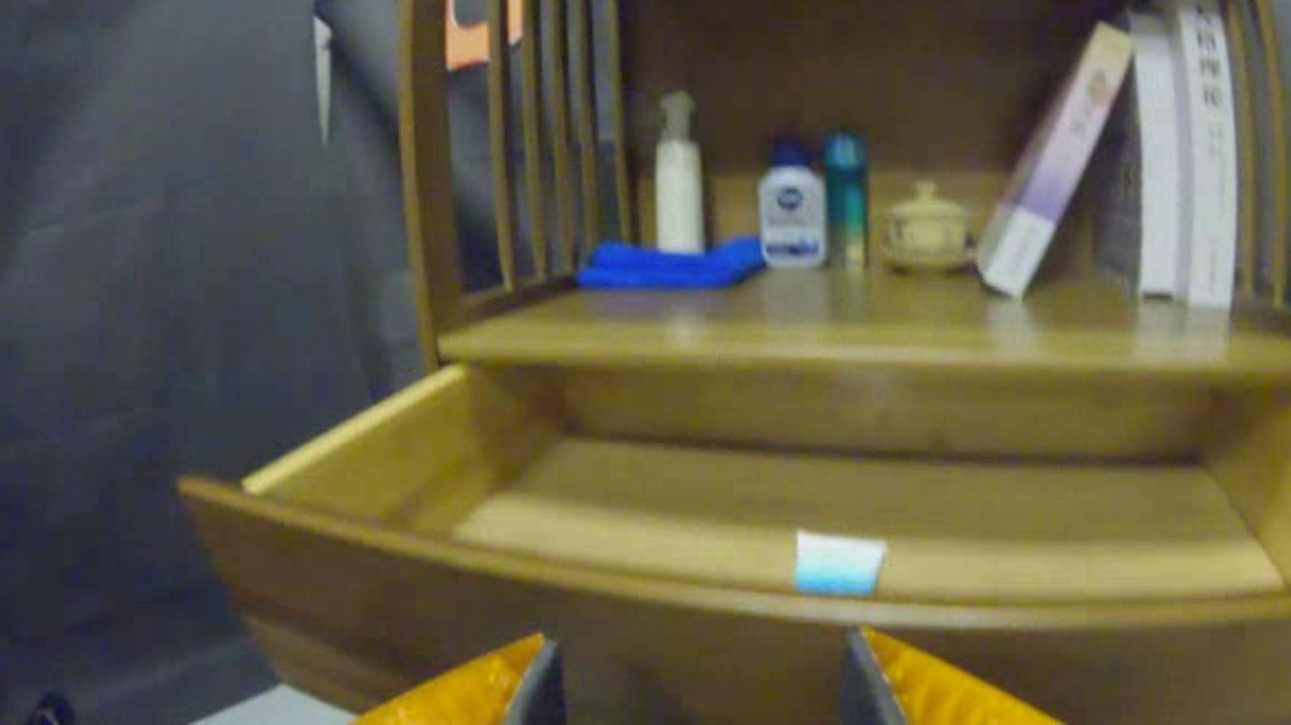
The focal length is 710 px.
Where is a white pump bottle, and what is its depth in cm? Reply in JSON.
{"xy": [679, 177], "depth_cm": 65.3}
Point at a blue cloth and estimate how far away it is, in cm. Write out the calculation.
Location: (670, 265)
Opposite edges: (580, 269), (765, 262)
Size in pixels = sqrt((765 - 580)^2 + (269 - 262)^2) = 185 px
Real size: about 16.2 cm
Distance = focal length * real size / size in pixels = 710 * 16.2 / 185 = 62.2 cm
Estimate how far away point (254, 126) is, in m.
0.894
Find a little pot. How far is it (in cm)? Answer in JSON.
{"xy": [926, 228], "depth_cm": 57.2}
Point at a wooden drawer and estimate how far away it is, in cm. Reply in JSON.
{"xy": [391, 598], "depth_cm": 18.7}
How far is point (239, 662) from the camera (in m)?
0.967
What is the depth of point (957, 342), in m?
0.380
